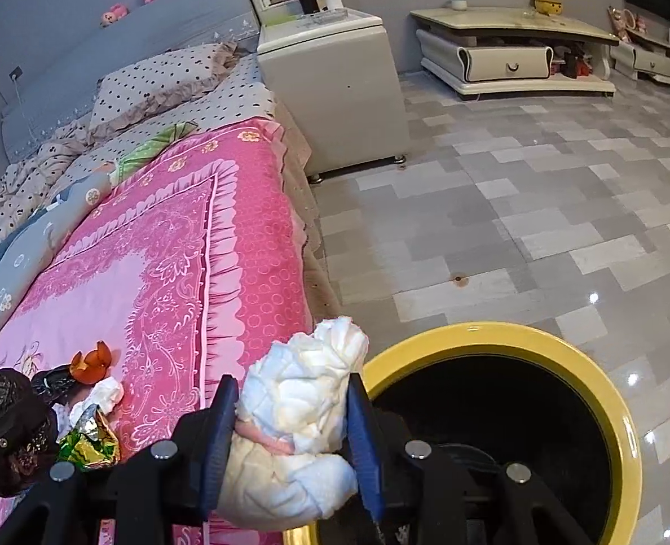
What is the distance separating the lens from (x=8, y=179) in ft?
4.097

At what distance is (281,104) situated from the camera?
1.068m

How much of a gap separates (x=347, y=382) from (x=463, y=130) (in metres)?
1.637

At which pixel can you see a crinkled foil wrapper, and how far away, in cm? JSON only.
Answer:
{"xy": [89, 445], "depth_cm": 25.0}

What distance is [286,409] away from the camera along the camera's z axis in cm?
9.9

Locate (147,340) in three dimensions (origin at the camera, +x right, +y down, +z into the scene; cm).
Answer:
(-22.7, 8.1, 37.2)

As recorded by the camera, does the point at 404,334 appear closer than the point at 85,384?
No

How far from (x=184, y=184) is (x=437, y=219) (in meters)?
0.813

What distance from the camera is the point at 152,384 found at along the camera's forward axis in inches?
12.67

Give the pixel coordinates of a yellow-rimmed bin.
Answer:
(617,397)

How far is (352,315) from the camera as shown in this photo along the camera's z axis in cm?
94.8

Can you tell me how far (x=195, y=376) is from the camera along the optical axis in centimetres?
32.1

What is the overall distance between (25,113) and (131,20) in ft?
3.320

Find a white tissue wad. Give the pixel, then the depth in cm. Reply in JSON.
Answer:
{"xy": [295, 437], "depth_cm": 9.5}

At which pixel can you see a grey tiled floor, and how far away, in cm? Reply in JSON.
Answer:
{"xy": [543, 222], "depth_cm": 101.4}

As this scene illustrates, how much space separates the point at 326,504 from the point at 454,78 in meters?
2.083

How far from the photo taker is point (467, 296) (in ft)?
2.971

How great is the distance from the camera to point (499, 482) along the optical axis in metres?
0.064

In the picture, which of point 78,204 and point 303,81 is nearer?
point 78,204

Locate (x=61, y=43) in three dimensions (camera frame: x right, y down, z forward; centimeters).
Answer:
(-176.7, -163.7, 140.6)

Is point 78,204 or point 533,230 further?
point 533,230
